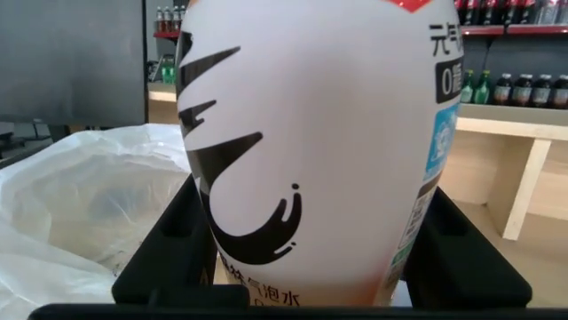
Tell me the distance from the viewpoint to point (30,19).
0.602 m

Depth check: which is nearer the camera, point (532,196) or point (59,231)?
Point (59,231)

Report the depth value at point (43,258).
0.327 m

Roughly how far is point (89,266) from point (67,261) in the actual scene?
0.023 m

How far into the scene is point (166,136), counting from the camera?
0.465 m

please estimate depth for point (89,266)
0.344 m

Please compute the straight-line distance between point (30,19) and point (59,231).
0.498 m

